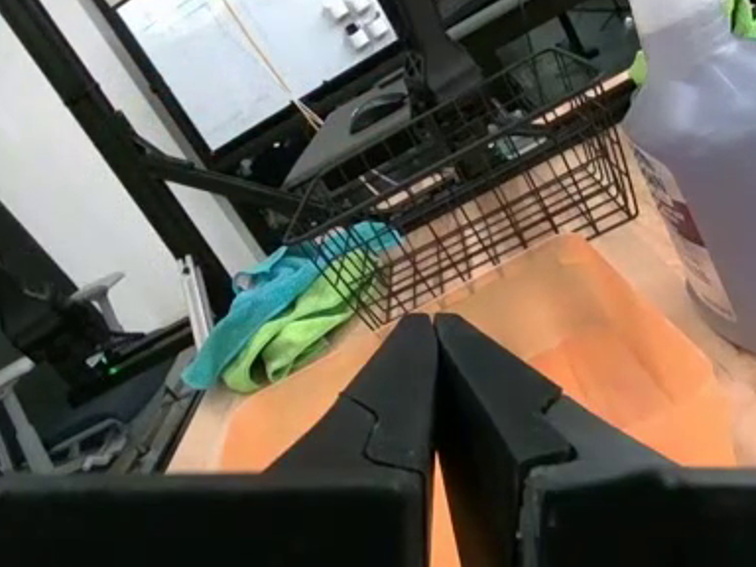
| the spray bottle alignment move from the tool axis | Right by 0.137 m / up by 0.004 m |
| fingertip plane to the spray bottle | 0.164 m |
